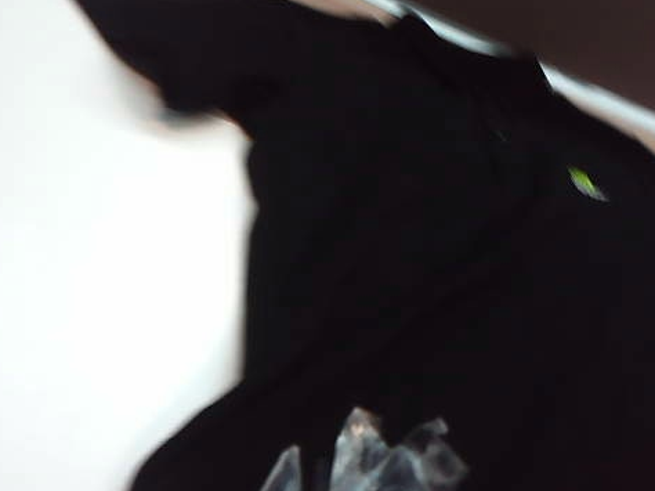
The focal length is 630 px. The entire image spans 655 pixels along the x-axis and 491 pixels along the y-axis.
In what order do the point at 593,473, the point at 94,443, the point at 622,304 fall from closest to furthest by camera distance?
the point at 94,443 → the point at 593,473 → the point at 622,304

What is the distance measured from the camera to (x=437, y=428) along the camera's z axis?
33.0 cm

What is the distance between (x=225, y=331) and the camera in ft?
1.07

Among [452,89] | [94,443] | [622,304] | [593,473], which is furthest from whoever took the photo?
[452,89]

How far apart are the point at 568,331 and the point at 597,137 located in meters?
0.34

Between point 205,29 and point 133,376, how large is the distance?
0.936ft

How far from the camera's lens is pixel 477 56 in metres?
0.66

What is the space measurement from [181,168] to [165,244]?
64 millimetres

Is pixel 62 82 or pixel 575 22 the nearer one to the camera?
pixel 62 82

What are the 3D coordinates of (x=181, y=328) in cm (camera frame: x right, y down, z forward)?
(-7.2, 4.1, 31.6)

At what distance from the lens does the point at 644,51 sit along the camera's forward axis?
70.0 cm

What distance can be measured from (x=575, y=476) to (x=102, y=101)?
1.170ft

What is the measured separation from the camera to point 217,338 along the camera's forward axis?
1.052 feet

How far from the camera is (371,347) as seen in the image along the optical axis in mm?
341

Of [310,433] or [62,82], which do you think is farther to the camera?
[62,82]

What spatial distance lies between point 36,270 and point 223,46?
0.769 ft

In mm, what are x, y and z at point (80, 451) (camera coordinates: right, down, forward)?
(-99, 83, 262)

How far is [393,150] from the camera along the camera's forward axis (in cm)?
46.1

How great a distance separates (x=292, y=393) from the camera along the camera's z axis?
304mm

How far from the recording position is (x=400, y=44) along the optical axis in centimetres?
61.0

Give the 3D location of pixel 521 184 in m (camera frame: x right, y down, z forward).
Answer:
(0.166, -0.052, 0.525)

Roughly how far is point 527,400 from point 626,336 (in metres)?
0.12

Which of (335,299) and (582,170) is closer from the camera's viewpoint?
(335,299)
